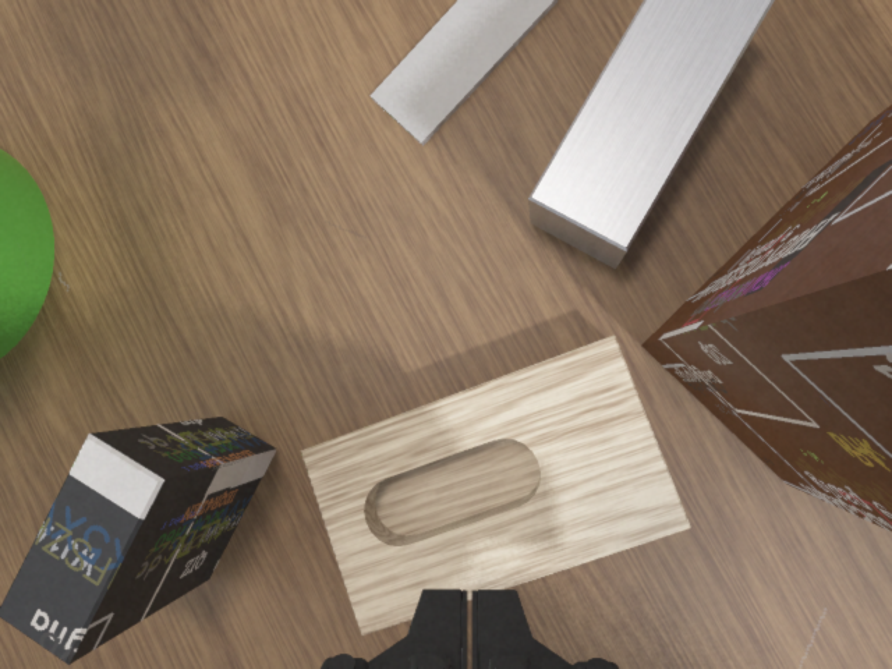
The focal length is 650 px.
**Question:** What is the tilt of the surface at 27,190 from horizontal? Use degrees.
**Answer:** 85

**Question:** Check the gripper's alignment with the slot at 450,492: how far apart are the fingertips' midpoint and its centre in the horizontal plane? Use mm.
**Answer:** 20

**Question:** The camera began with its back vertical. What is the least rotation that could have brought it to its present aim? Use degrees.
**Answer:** 81

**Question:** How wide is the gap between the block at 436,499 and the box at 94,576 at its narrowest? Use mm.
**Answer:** 16

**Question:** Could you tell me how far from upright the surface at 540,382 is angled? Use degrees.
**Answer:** 90

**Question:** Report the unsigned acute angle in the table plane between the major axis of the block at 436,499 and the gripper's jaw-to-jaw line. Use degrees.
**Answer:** 20

